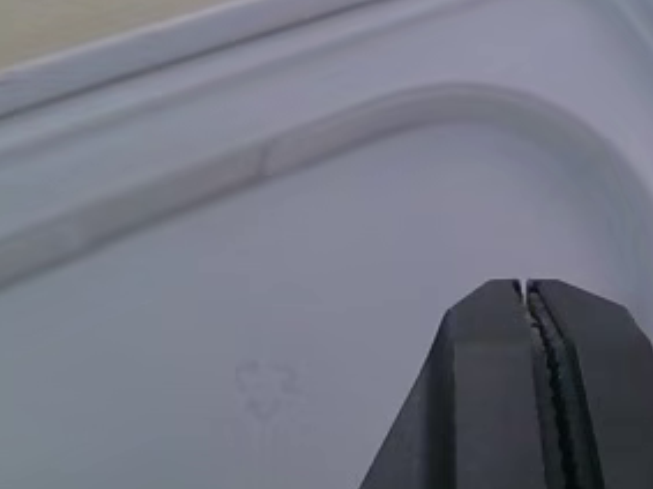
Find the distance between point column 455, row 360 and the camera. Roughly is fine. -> Maybe 7 centimetres.
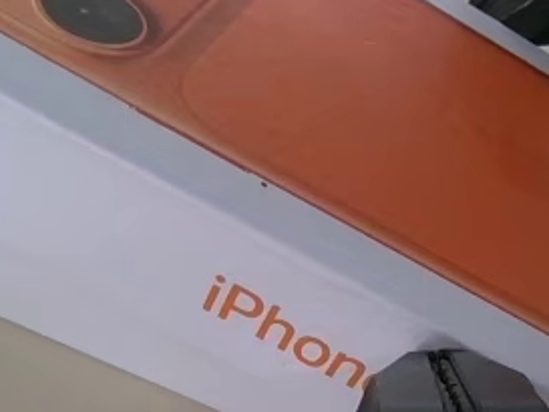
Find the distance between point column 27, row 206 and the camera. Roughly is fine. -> Maybe 11 centimetres.
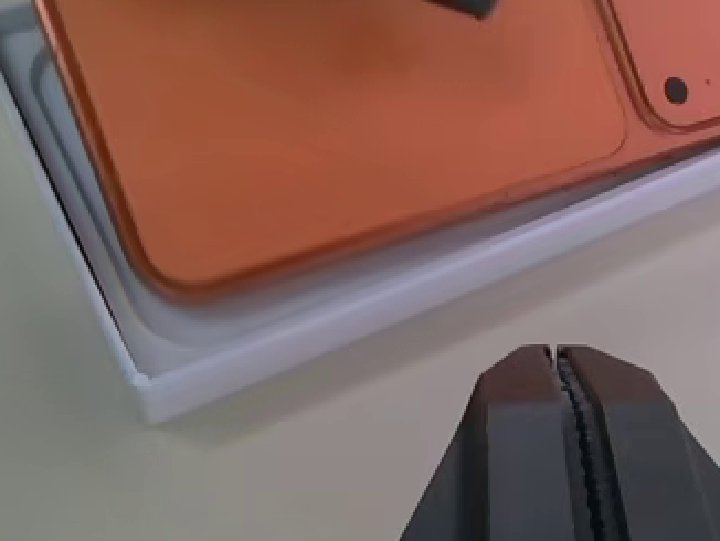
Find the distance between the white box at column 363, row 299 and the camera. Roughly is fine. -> Maybe 18 centimetres.
